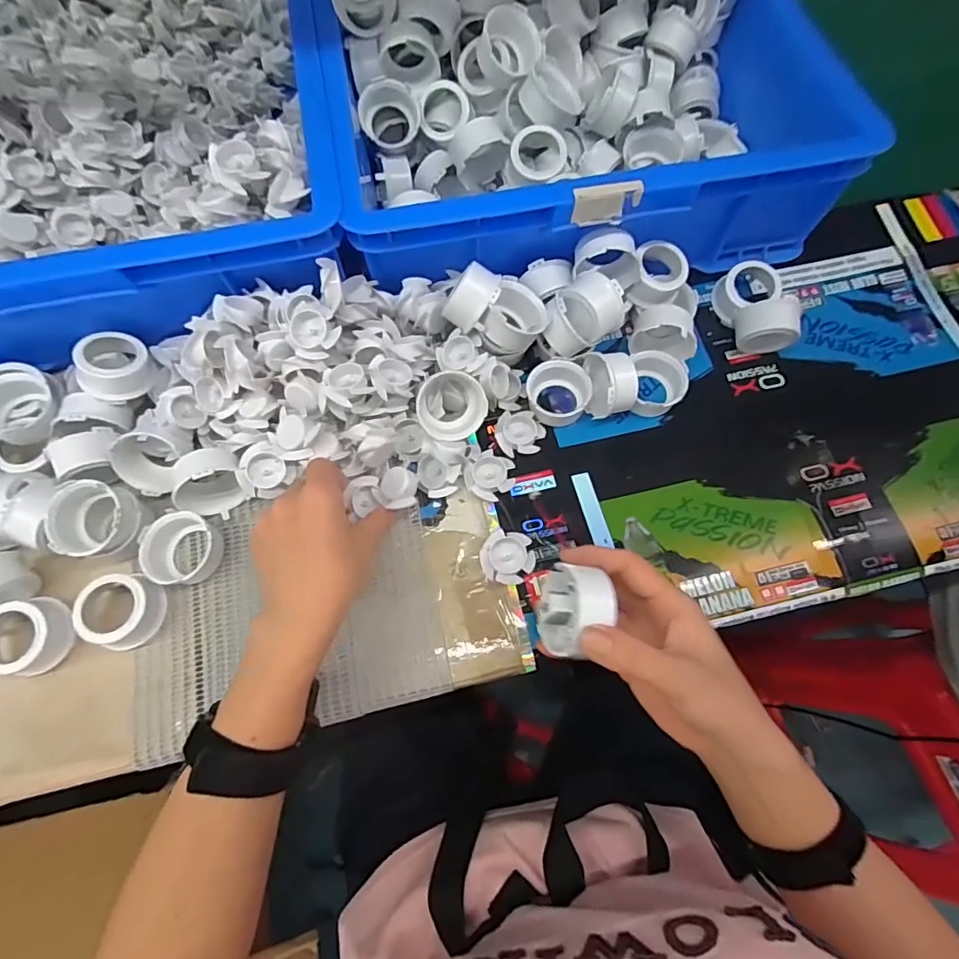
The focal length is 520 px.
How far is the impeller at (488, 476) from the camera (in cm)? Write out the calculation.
Opposite edges: (488, 450), (488, 502)
Physical span ≈ 4.2 cm
Span in the image = 502 - 450 = 52 px
Depth = focal length * physical span / span in the image = 520 * 4.2 / 52 = 42.0 cm
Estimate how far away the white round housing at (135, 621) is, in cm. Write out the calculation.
Opposite edges: (72, 611), (168, 611)
Physical span ≈ 6.8 cm
Span in the image = 168 - 72 = 96 px
Depth = focal length * physical span / span in the image = 520 * 6.8 / 96 = 36.8 cm
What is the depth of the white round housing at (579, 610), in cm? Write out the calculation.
Opposite edges: (575, 564), (575, 659)
Physical span ≈ 5.7 cm
Span in the image = 659 - 564 = 95 px
Depth = focal length * physical span / span in the image = 520 * 5.7 / 95 = 31.2 cm
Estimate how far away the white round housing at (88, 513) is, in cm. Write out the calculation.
Opposite edges: (43, 520), (145, 520)
Physical span ≈ 7.6 cm
Span in the image = 145 - 43 = 102 px
Depth = focal length * physical span / span in the image = 520 * 7.6 / 102 = 38.7 cm
